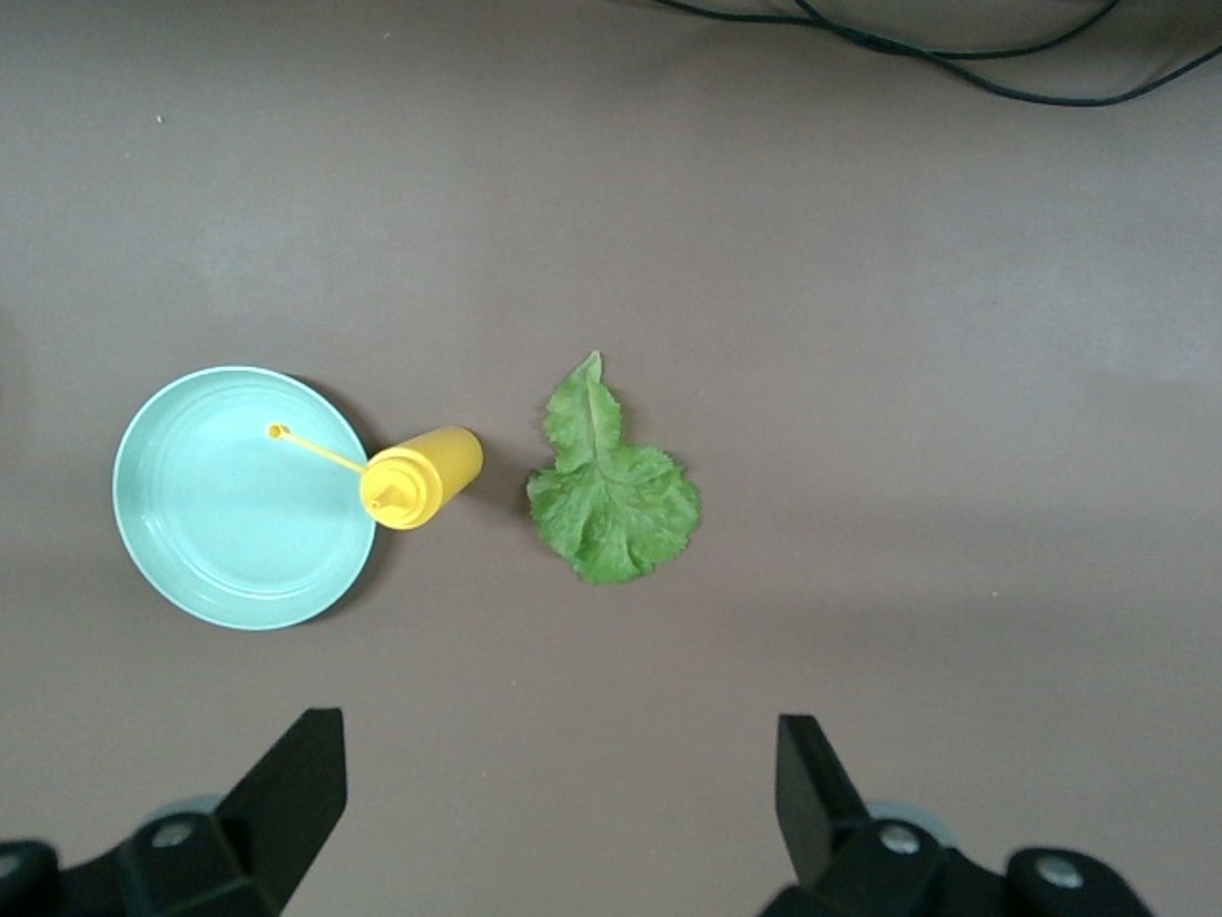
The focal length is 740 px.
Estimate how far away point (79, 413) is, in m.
0.563
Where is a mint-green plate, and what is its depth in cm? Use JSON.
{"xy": [249, 530], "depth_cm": 56.3}
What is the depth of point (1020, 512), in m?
0.556
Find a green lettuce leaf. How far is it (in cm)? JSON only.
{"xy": [617, 507], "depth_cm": 55.5}
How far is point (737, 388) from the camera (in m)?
0.549
